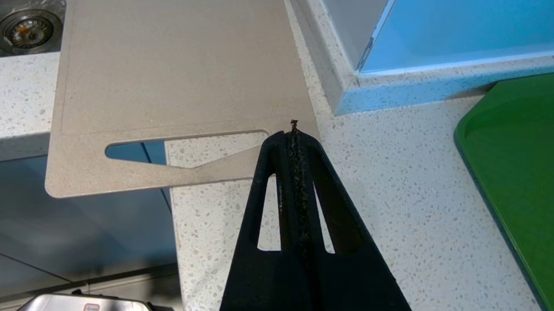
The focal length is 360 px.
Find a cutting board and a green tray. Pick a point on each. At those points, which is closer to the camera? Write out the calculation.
Cutting board: at (177, 54), depth ≈ 35.4 cm
Green tray: at (548, 199), depth ≈ 31.3 cm
Comparison: 31.3 < 35.4
Closer: green tray
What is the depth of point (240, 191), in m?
0.300
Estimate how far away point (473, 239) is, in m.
0.289
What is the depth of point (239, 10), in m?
0.389
